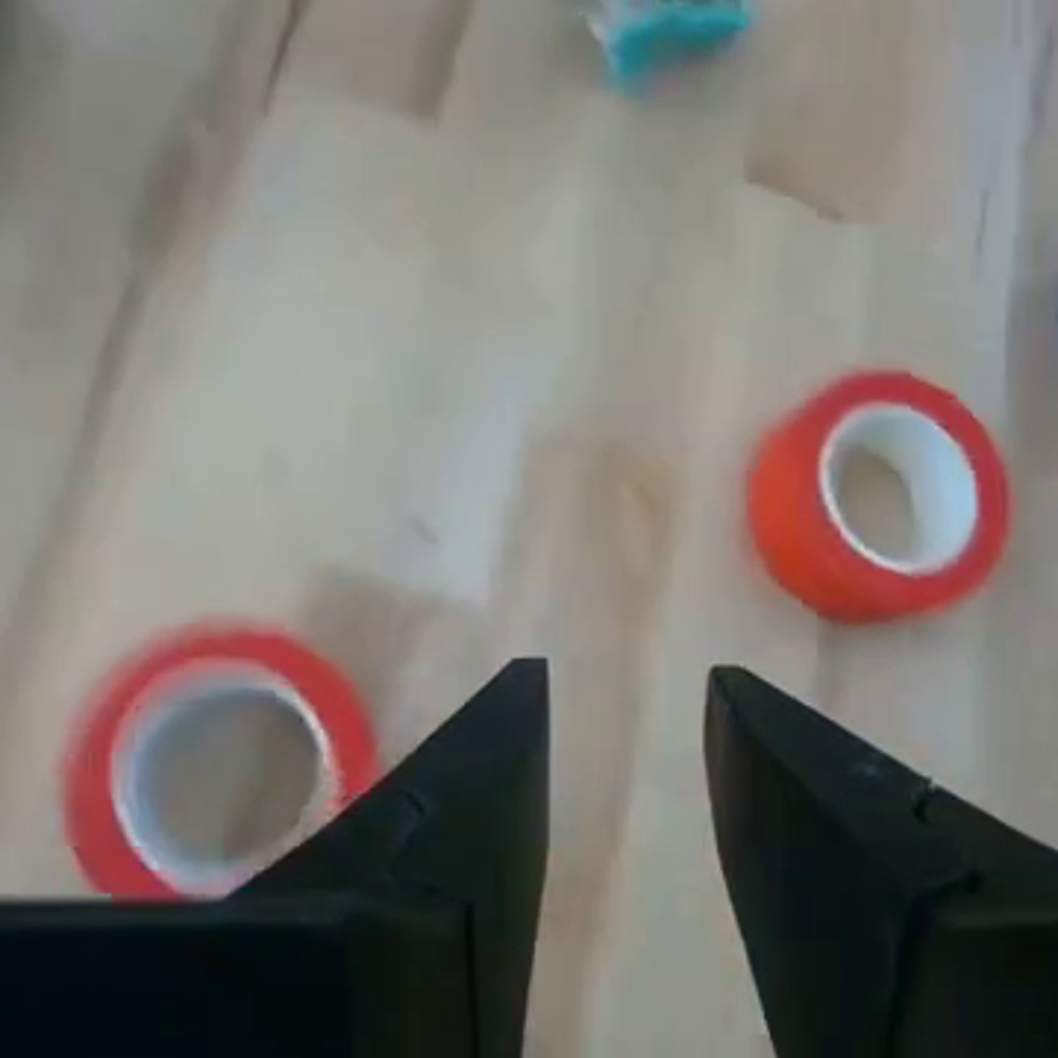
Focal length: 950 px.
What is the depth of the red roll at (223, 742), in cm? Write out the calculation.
Real size ≈ 5.8 cm
Edges: (74, 848), (331, 667)
Size in pixels = √((331 - 74)² + (848 - 667)²) = 314 px
Depth = focal length × real size / size in pixels = 950 × 5.8 / 314 = 17.5 cm
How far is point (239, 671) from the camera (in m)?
0.193
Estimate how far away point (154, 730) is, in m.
0.188
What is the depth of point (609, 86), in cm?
27.5
